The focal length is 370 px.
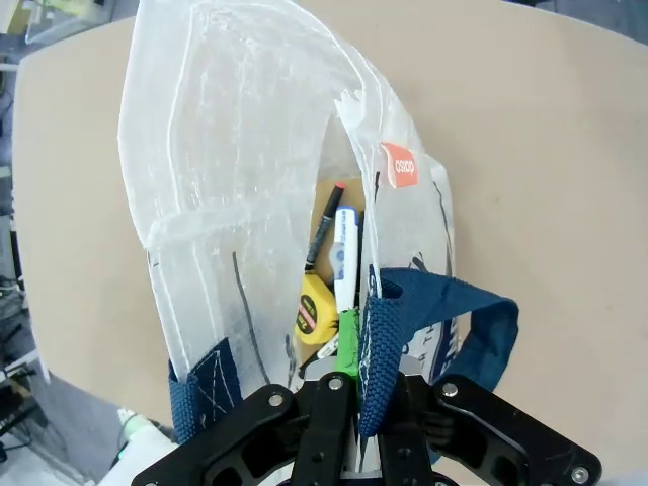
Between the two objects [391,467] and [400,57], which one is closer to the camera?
[391,467]

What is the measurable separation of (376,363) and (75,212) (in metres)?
0.491

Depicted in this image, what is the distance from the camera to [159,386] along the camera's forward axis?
44.5 cm

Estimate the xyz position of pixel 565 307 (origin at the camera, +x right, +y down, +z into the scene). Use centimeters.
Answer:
(24.2, 5.8, 32.1)

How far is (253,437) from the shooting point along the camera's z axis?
0.089m

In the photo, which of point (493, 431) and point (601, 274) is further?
point (601, 274)

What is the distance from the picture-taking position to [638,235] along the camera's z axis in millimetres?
290

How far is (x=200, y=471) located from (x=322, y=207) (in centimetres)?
29.1

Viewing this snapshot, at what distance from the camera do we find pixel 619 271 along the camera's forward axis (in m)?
0.302

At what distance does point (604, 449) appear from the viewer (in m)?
0.334

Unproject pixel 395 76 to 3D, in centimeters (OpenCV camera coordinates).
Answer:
(6.2, -16.4, 31.6)

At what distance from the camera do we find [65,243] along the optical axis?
1.420 feet

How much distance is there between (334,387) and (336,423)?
0.016 metres

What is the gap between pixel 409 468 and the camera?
75 millimetres

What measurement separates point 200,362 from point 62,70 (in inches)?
21.09

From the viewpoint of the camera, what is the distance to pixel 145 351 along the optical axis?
0.437m

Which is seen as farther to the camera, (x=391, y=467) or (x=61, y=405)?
(x=61, y=405)
